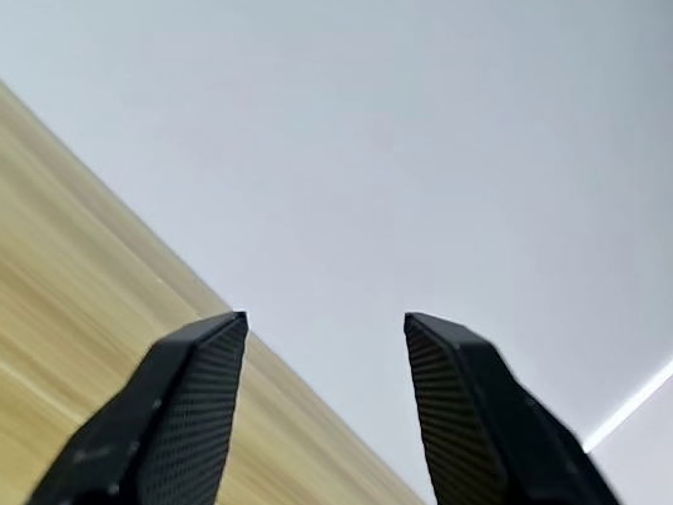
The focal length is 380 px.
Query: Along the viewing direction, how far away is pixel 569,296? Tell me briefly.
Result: Maybe 0.758 meters.
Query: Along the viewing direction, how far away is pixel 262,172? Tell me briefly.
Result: Maybe 0.483 meters.
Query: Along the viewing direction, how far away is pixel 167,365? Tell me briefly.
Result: Maybe 0.065 meters.
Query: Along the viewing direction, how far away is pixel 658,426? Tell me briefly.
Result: Maybe 0.831 meters.
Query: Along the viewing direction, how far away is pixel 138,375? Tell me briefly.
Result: Maybe 0.063 meters.
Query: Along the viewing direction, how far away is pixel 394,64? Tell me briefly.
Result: Maybe 0.482 meters.
